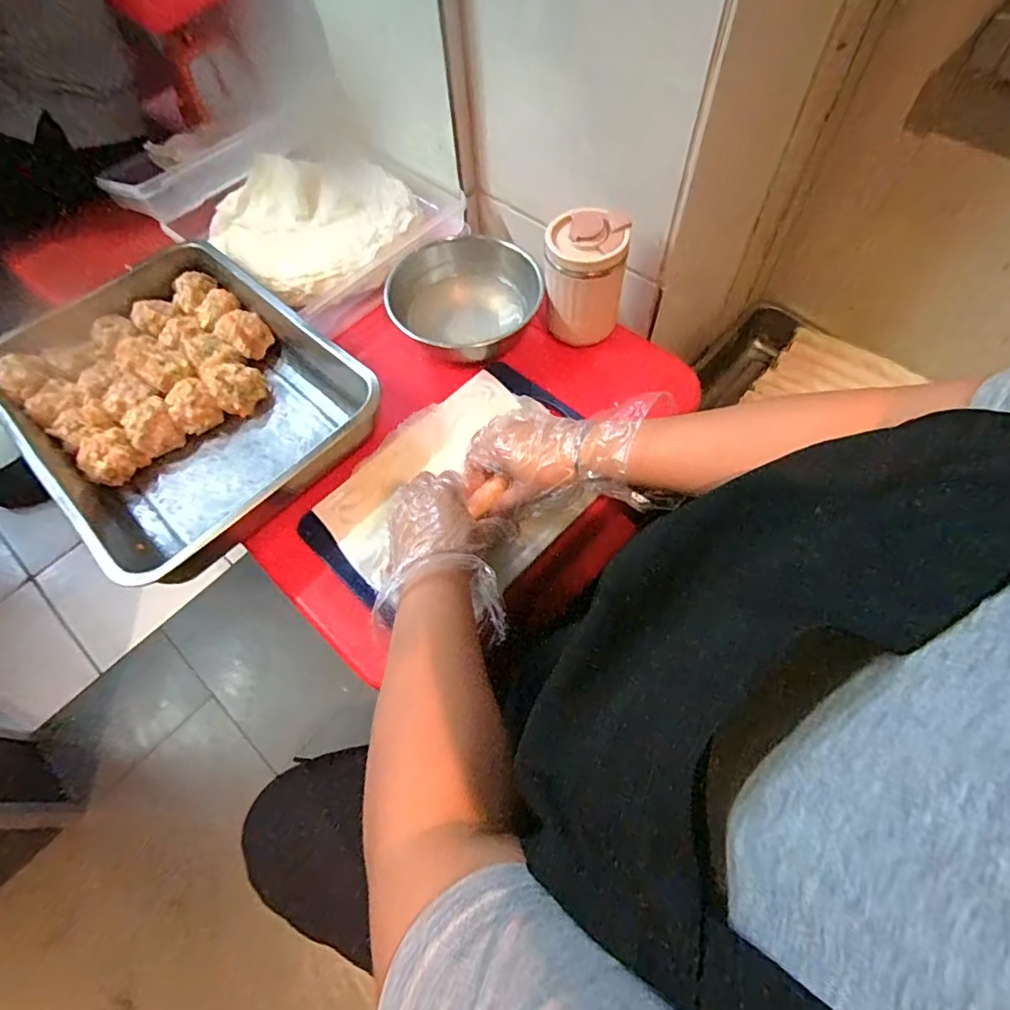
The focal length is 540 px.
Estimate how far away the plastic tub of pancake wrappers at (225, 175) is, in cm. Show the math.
Opposite edges: (100, 180), (463, 210)
Actual span ≈ 48.2 cm
Apparent span = √((463 − 100)² + (210 − 180)²) = 364 px
Distance from the camera = focal length × actual span ÷ apparent span = 540 × 48.2 ÷ 364 = 71.5 cm
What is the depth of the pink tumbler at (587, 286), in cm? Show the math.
Opposite edges: (590, 207), (576, 347)
Actual span ≈ 15.3 cm
Apparent span = √((590 − 576)² + (347 − 207)²) = 141 px
Distance from the camera = focal length × actual span ÷ apparent span = 540 × 15.3 ÷ 141 = 58.6 cm
